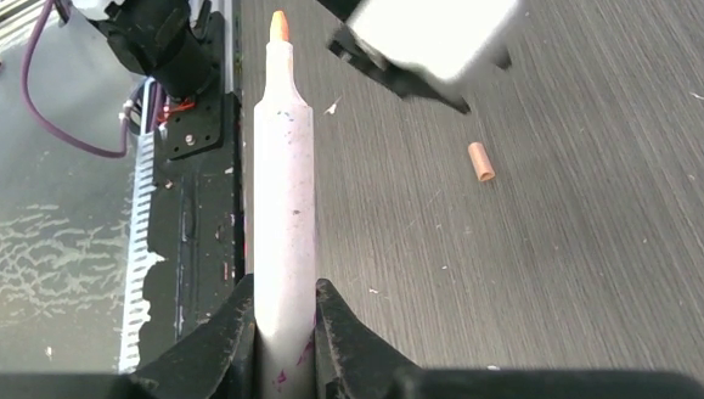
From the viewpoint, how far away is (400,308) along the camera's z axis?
0.40 meters

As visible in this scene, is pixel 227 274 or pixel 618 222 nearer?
pixel 618 222

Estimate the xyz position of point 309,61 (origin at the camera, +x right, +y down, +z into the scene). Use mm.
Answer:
(-46, -143, 554)

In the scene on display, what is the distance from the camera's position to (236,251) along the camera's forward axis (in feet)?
1.57

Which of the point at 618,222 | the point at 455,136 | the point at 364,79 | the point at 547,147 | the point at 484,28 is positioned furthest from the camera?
the point at 364,79

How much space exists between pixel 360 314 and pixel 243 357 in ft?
1.08

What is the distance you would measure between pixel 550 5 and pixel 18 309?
61.5 centimetres

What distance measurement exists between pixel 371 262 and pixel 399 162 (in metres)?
0.09

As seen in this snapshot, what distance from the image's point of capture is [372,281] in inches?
16.51

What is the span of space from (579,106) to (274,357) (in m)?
0.39

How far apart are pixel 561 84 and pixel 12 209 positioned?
633mm

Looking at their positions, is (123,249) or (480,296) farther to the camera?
(123,249)

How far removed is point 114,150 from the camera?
60.5 cm

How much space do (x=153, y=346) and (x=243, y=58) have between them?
32.9 centimetres

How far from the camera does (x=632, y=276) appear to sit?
35.9 cm

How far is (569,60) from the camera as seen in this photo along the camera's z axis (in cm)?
44.7

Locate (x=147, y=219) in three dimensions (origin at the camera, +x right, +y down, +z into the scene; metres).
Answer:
(-0.215, 0.021, 0.532)

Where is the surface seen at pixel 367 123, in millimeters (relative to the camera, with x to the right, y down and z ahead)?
(13, -69, 491)

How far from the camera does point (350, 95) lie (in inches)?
20.21

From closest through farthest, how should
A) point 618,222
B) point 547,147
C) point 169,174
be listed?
1. point 618,222
2. point 547,147
3. point 169,174

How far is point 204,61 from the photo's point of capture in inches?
22.17

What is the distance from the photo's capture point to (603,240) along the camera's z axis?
0.38 m

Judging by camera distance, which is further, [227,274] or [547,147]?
[227,274]
